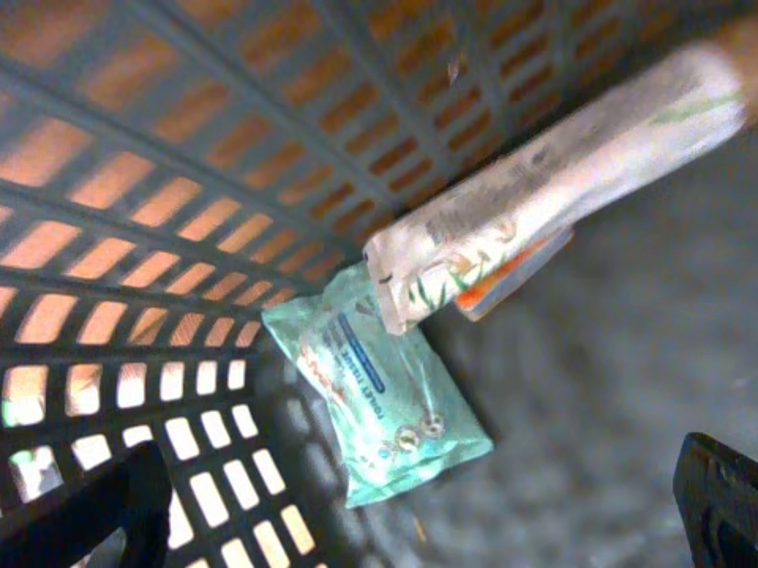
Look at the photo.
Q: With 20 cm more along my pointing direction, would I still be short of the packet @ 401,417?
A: no
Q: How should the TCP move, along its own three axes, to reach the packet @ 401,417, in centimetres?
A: 1.2 cm to the left / 10.7 cm down / 13.9 cm forward
